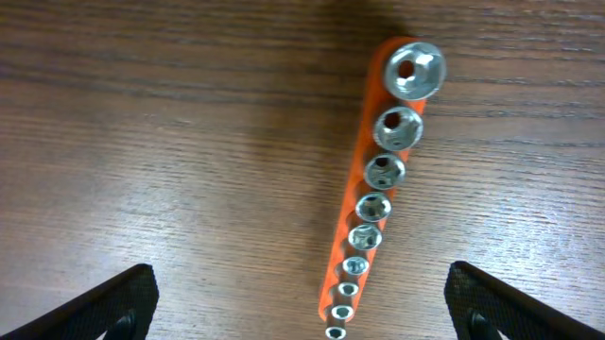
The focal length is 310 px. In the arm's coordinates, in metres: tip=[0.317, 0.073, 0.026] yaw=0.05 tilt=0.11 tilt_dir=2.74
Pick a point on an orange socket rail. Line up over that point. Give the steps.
Orange socket rail: at (379, 98)
Going straight down, the gripper lands at: (310, 216)
Error right in the picture: about 0.021 m
Error up in the picture: about 0.053 m
Picture right, in the arm's axes = (cos(yaw), sin(yaw)) = (cos(0.05), sin(0.05)) = (0.999, 0.050)
Picture up, in the arm's axes = (-sin(yaw), cos(yaw)) = (-0.050, 0.999)
Move = error right * picture right + error up * picture up = 0.021 * (0.999, 0.050) + 0.053 * (-0.050, 0.999) = (0.018, 0.054) m
New position = tip + move = (0.317, 0.073) + (0.018, 0.054) = (0.335, 0.127) m
Length of the move = sqrt(0.018^2 + 0.054^2) = 0.057 m
Lined up to begin with (within 0.02 m)? 0.057 >= 0.02, so no
